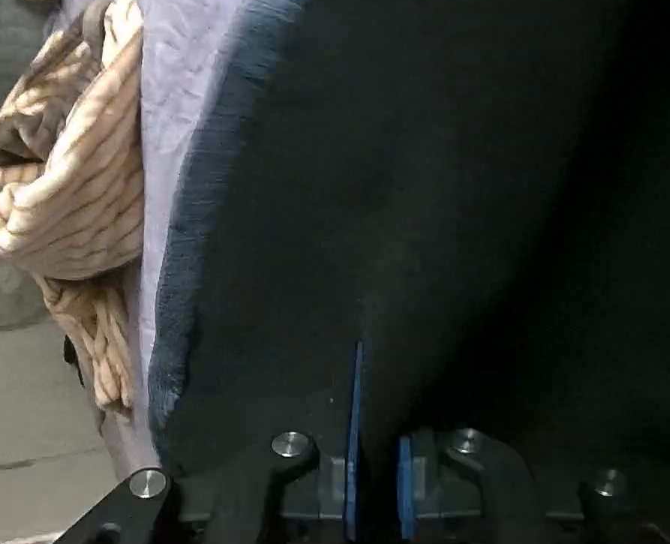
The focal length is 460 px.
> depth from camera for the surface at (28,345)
187.2 cm.
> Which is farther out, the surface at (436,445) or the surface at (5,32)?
The surface at (5,32).
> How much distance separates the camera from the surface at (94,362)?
56.7 cm.
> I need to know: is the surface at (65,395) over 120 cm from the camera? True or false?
True.
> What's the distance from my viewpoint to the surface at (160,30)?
22.4 cm.
